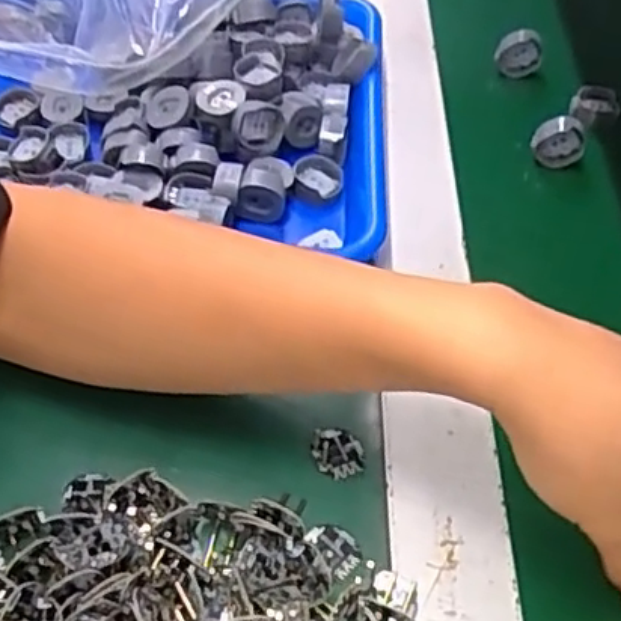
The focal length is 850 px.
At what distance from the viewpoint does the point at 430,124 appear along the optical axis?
0.534m

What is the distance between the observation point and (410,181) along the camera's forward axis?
0.510 meters

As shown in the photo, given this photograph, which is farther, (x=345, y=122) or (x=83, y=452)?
(x=345, y=122)

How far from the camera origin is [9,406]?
38.1cm

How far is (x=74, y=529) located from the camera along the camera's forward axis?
33.3 centimetres

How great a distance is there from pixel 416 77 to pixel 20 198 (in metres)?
0.303

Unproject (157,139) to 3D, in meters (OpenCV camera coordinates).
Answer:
(-0.086, -0.096, 0.478)

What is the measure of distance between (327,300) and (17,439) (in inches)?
6.25

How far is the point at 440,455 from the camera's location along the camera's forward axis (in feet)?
1.251

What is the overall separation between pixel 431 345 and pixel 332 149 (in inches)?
8.41

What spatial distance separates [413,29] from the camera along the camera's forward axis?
59.1cm

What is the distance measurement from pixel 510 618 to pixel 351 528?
7.1cm

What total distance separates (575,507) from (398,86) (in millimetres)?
331

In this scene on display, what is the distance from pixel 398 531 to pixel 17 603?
0.509 ft

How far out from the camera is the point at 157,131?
47.9 cm

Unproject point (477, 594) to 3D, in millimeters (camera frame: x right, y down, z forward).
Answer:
(66, 113, 339)

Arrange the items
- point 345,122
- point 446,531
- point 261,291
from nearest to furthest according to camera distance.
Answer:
point 261,291 < point 446,531 < point 345,122

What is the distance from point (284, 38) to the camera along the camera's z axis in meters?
0.542

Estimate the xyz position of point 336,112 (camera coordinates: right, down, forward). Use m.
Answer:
(0.015, -0.114, 0.498)

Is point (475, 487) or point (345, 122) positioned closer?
point (475, 487)

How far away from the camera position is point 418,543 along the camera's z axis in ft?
1.154

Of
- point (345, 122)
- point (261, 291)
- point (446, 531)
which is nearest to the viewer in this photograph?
point (261, 291)

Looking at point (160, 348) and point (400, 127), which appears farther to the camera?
point (400, 127)
